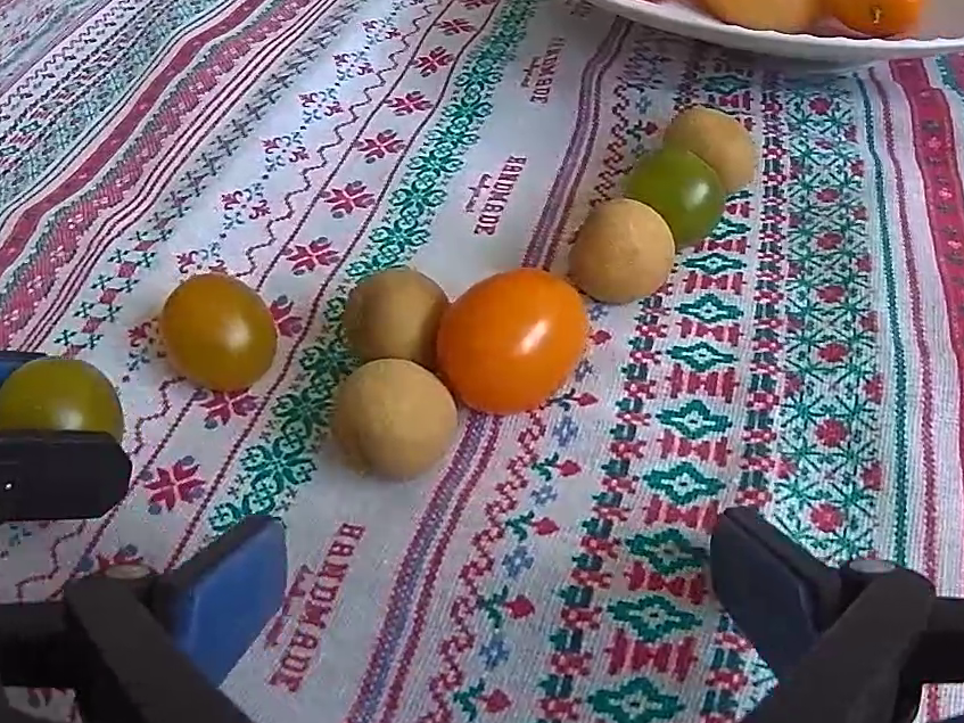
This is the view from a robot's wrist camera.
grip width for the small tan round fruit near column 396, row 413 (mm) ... 27
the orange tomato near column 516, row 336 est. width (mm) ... 35
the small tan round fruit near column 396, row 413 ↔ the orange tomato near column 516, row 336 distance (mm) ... 31
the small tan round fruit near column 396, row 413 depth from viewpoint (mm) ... 178
